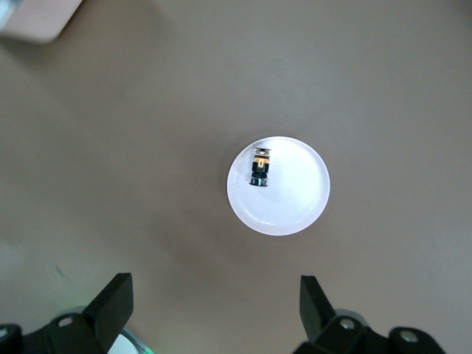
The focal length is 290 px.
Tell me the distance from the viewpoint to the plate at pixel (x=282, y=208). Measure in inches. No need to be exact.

~21 inches

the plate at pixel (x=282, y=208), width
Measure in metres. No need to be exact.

~0.18 metres

